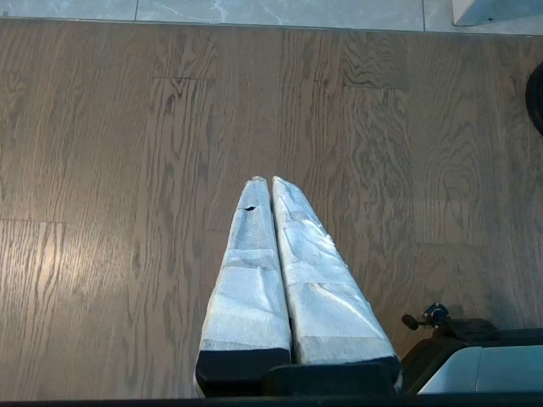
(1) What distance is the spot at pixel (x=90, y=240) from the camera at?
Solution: 668mm.
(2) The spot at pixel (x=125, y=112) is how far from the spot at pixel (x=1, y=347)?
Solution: 503mm.
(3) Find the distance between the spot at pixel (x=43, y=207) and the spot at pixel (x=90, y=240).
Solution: 117mm.
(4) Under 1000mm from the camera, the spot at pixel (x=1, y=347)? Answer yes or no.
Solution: Yes.
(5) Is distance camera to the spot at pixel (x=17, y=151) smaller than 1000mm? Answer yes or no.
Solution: Yes.
